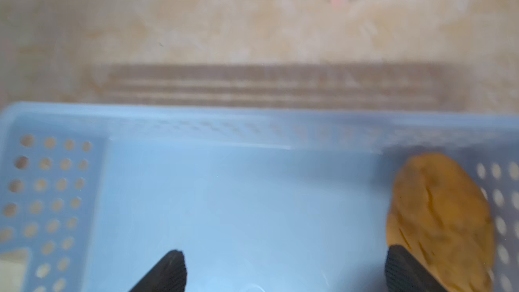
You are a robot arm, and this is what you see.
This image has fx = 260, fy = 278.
Would packing the wrinkled potato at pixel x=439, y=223 away shrink the tally of items right of the gripper in the camera's view?
=> Yes
If a vertical line through the gripper splits the frame and I delete the piece lacking the wrinkled potato, is it the left or right piece that gets deleted?
=> Left
